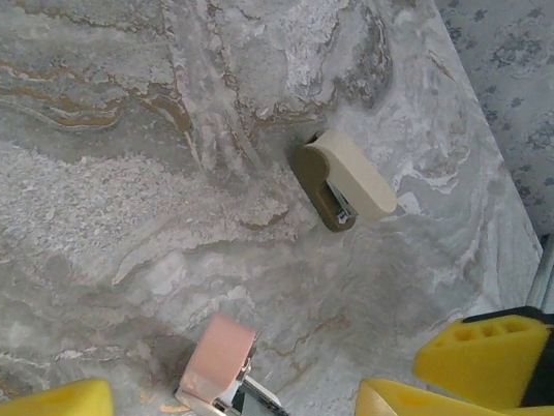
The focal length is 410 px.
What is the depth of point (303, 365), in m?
0.239
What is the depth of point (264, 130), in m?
0.252
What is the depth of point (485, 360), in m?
0.206
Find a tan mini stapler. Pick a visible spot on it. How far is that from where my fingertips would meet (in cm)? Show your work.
Where the fingertips would meet: pixel (234, 401), depth ≈ 9.3 cm
Tan mini stapler: pixel (344, 179), depth ≈ 24.2 cm
Forward = object depth − fingertip depth = 24.2 − 9.3 = 14.9 cm
Right of the fingertips ≈ 6.8 cm
Down from the fingertips ≈ -7.6 cm
Distance = √(forward² + right² + down²) = √(14.9² + 6.8² + (-7.6)²) = 18.1 cm
